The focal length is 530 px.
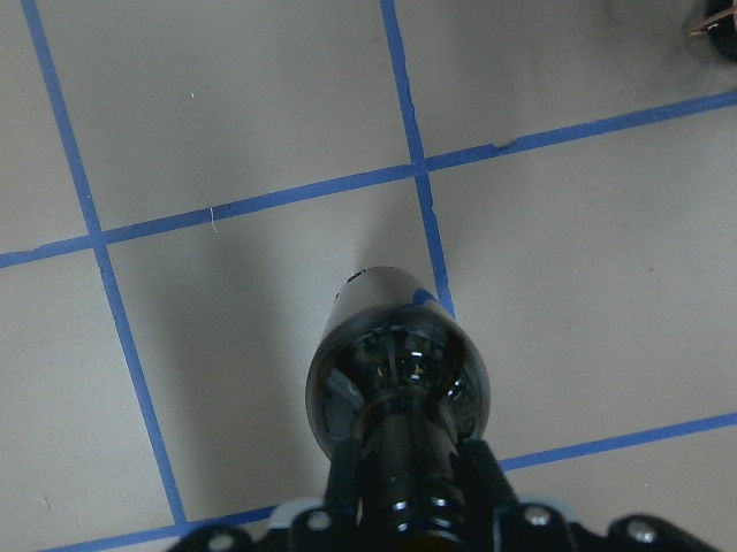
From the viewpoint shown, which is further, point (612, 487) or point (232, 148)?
point (612, 487)

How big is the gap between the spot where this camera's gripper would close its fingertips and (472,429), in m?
0.04

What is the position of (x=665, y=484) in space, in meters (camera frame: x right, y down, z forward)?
(0.229, 0.168, 0.418)

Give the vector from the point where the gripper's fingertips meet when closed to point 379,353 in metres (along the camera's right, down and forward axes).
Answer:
(-0.009, -0.032, 0.024)

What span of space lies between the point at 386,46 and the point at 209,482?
35.5 cm

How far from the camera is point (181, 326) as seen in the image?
0.40 meters

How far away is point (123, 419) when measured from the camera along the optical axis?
1.351 ft

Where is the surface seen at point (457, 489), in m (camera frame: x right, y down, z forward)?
(0.020, 0.052, 0.128)

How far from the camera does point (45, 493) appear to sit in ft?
1.39

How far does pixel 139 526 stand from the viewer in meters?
0.43

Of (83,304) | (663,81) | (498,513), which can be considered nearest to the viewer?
(498,513)

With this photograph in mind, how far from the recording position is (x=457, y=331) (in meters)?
0.20

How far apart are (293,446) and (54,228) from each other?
0.792 ft

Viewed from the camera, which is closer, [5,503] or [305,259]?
[305,259]

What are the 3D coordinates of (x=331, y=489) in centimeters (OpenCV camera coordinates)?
(-1.0, 5.1, 12.4)

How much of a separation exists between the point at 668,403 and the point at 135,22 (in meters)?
0.48

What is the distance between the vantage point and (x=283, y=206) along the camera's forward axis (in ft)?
1.26

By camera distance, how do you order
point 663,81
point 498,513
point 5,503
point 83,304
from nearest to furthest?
point 498,513
point 663,81
point 83,304
point 5,503

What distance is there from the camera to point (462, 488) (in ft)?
0.43

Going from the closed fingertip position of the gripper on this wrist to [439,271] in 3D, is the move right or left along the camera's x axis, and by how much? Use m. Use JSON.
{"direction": "right", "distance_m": 0.036}

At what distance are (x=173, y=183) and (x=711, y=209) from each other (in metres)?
0.39

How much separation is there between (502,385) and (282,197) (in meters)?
0.22

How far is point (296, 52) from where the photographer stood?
36.8 cm

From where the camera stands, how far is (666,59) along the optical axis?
36.7cm

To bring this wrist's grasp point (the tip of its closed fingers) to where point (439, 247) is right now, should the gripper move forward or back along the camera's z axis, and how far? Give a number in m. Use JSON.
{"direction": "forward", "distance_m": 0.229}

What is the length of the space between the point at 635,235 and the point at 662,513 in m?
0.23

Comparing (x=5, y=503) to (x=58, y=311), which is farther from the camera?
(x=5, y=503)
